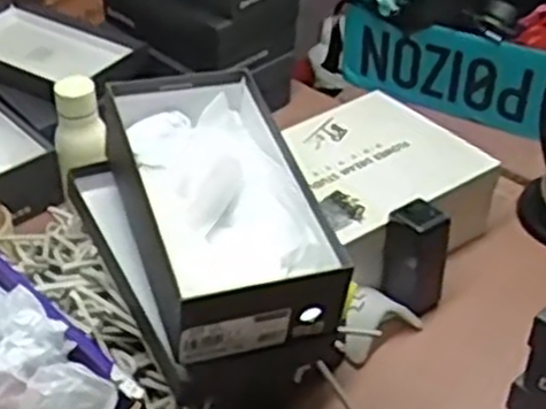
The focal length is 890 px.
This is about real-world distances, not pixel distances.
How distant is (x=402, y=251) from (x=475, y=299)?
0.458 feet

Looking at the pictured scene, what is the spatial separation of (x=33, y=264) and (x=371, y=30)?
684 millimetres

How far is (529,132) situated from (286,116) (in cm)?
37.2

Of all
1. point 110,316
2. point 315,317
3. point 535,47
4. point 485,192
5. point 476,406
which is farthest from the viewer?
point 535,47

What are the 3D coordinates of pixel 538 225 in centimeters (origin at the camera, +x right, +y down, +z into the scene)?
(33.9, 2.8, 116.7)

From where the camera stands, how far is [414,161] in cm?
114.4

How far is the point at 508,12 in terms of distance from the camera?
1.344 metres

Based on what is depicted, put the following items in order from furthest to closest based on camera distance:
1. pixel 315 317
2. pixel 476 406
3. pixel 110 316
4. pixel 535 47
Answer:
pixel 535 47, pixel 476 406, pixel 110 316, pixel 315 317

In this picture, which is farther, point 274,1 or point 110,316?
point 274,1

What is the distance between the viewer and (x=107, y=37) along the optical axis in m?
1.393

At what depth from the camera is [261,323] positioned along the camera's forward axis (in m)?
0.772

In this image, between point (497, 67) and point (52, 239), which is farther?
point (497, 67)

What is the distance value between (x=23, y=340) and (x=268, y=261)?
241 mm

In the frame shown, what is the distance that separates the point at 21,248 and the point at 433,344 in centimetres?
49.1

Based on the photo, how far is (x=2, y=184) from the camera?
3.925 feet

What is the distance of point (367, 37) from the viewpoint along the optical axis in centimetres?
140.1

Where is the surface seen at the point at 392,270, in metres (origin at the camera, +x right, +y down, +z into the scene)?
(0.138, 0.077, 1.043)

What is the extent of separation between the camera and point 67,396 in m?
0.767

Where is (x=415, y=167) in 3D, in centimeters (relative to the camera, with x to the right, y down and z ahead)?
(17.9, -4.7, 114.0)

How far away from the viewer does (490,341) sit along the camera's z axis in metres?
1.072

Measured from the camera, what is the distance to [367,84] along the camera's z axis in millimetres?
1455

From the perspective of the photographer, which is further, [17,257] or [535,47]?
[535,47]

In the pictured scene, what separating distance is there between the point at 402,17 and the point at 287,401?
0.718 meters
